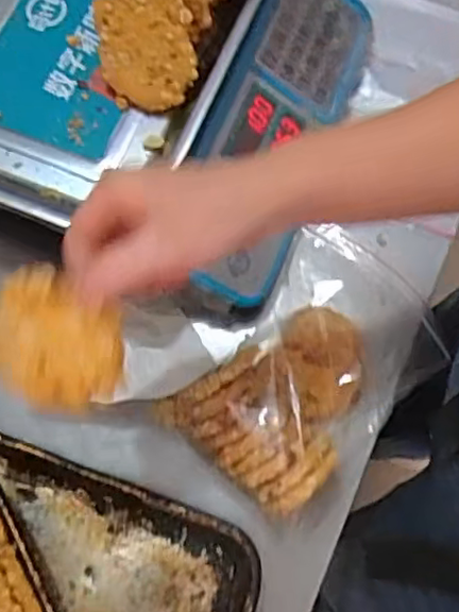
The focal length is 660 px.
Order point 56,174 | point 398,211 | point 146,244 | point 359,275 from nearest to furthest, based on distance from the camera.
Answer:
point 146,244 < point 398,211 < point 56,174 < point 359,275

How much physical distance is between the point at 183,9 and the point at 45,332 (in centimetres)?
28.3

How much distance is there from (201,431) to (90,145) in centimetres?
24.3

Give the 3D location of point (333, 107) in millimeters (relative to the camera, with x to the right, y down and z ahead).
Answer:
(97, -187, 614)

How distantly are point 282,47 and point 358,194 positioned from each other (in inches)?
10.79

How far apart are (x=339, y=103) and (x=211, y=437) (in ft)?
1.08

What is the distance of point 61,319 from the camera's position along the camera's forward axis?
35.4 centimetres

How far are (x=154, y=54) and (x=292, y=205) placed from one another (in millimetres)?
215

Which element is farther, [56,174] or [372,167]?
[56,174]

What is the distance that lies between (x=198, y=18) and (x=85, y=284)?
272 millimetres

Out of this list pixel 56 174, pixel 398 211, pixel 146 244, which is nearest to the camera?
pixel 146 244

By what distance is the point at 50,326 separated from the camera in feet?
1.17

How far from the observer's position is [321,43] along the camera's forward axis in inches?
23.69

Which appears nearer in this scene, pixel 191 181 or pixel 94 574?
pixel 191 181

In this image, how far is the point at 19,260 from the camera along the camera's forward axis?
643 millimetres

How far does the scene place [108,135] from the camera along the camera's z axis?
517mm

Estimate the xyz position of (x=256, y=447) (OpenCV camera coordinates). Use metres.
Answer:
(0.020, 0.107, 0.509)

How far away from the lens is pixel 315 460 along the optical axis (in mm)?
506

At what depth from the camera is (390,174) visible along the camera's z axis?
37.1cm

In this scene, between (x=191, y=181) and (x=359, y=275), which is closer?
(x=191, y=181)

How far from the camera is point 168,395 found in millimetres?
544

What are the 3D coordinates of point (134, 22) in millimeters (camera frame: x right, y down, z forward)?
(-73, -217, 492)

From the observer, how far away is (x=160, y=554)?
0.55 m
